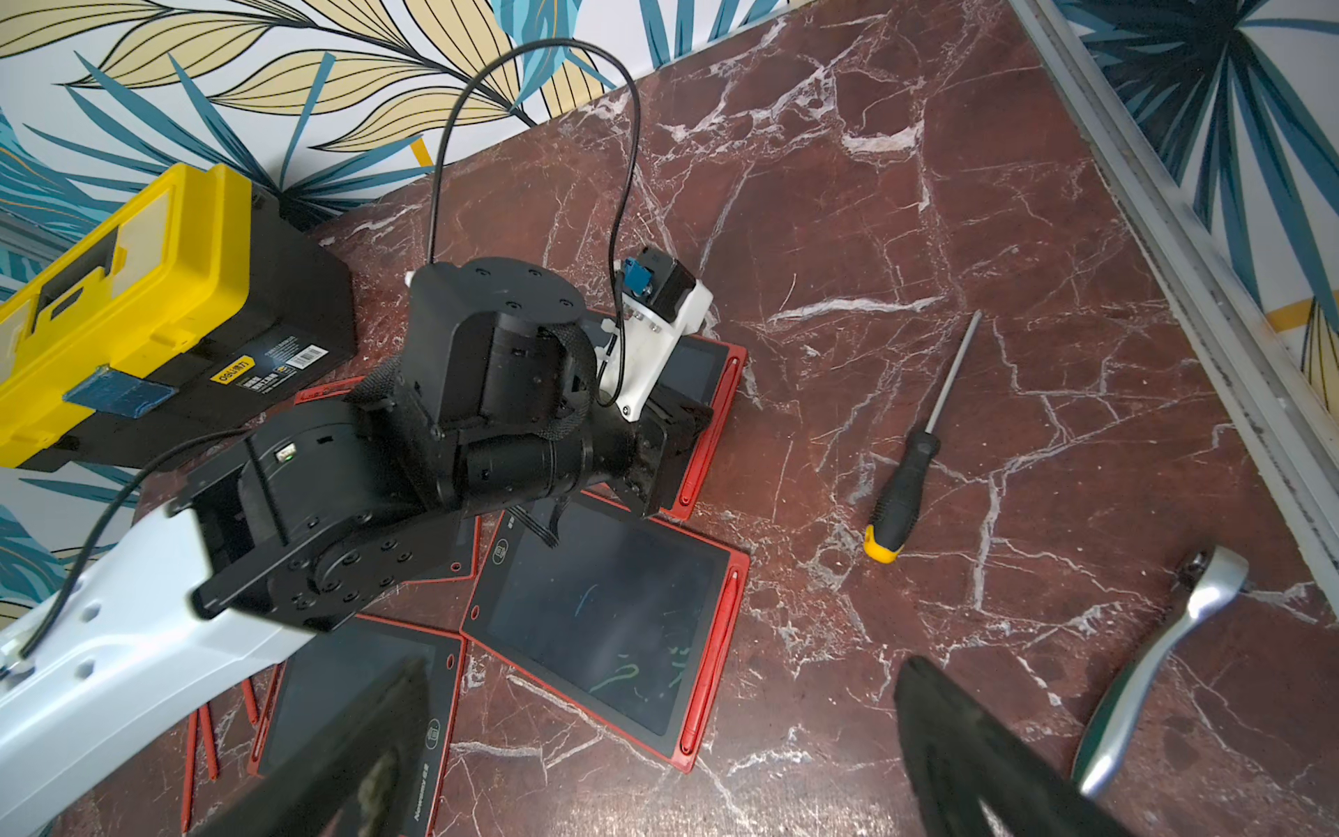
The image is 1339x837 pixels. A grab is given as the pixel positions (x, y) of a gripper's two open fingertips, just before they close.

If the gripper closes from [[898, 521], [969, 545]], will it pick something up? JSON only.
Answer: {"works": false, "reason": "finger_hits_object"}

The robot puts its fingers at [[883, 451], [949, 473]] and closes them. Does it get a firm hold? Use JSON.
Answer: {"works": true}

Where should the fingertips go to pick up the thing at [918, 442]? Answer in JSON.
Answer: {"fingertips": [[892, 432], [954, 455]]}

